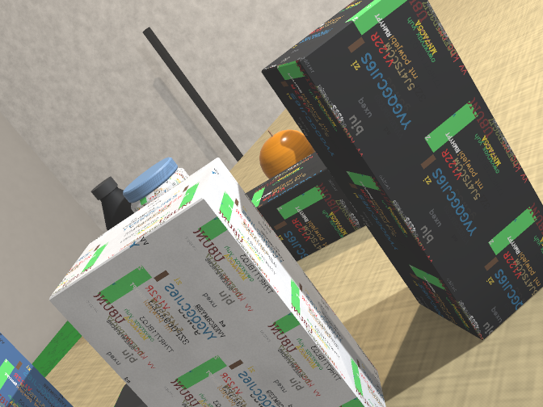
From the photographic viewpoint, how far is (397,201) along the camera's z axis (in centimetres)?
30.2

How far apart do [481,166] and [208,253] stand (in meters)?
0.15

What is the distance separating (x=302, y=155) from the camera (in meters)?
0.75

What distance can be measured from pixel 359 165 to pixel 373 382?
0.13 metres

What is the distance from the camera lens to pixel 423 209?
30.7 centimetres

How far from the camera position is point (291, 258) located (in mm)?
332

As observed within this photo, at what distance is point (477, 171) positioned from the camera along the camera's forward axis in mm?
313

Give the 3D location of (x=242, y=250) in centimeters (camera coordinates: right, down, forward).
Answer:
(-1.3, 2.1, 26.7)

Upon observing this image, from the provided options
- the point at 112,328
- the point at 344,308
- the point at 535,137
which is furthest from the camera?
the point at 535,137

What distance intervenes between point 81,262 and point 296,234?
11.22 inches

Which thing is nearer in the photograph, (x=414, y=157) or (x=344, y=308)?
(x=414, y=157)

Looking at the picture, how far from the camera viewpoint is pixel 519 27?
2.487ft

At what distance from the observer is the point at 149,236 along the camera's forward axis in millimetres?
265

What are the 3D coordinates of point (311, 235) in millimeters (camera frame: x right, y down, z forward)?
(38, 30, 560)

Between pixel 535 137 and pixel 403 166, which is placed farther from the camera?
pixel 535 137

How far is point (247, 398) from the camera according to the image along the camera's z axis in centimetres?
29.6

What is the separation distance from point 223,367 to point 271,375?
0.02 m

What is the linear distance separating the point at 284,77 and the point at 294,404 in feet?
0.56

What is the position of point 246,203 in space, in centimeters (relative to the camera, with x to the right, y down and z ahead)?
(-1.4, 0.0, 31.2)

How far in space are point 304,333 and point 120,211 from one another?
0.46 meters

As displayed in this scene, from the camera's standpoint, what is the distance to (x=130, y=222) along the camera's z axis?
0.31 metres

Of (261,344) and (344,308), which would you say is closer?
(261,344)

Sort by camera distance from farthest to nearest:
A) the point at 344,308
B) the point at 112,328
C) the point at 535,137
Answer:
the point at 535,137 → the point at 344,308 → the point at 112,328
